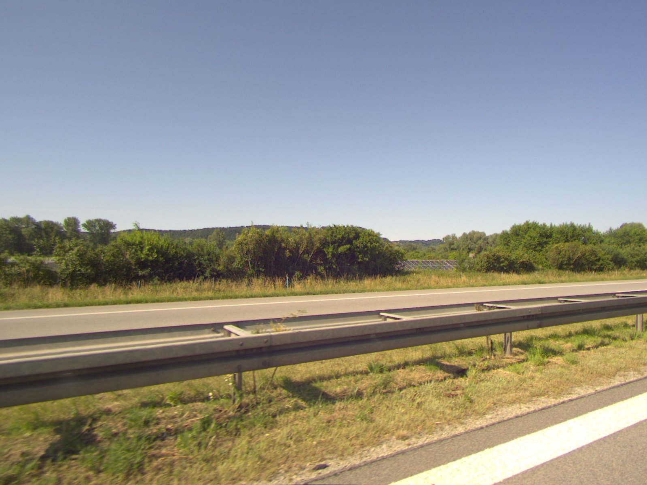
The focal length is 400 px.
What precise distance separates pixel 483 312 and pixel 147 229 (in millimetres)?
24557

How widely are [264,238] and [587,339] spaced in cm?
2196

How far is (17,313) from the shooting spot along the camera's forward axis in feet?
33.1

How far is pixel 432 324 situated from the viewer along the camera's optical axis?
14.8 ft

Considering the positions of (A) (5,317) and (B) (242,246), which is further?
(B) (242,246)

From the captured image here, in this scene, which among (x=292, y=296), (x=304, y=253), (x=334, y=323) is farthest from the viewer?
(x=304, y=253)

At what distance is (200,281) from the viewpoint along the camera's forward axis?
24059mm

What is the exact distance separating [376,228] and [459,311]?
30.7m

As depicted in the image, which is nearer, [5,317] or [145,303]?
[5,317]

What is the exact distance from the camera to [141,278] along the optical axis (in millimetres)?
24089

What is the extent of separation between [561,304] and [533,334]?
1060 mm

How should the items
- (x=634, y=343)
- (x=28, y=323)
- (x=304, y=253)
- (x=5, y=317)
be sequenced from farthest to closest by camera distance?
(x=304, y=253) → (x=5, y=317) → (x=28, y=323) → (x=634, y=343)

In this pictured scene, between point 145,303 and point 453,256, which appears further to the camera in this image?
point 453,256

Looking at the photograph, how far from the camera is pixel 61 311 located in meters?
10.3

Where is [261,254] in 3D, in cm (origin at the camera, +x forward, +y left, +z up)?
(2732, 425, -78)

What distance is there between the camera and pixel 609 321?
8.08m

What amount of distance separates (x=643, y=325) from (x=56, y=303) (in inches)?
597

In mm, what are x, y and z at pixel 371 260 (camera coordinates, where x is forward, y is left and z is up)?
(31525, -3743, -1332)

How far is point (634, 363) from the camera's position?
5247 mm

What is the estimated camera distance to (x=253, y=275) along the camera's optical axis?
89.6ft

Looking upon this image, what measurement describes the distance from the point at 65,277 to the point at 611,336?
24373 millimetres

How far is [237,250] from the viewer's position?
26.8 metres

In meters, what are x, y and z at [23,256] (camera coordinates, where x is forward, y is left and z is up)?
(20.31, 15.39, -0.72)
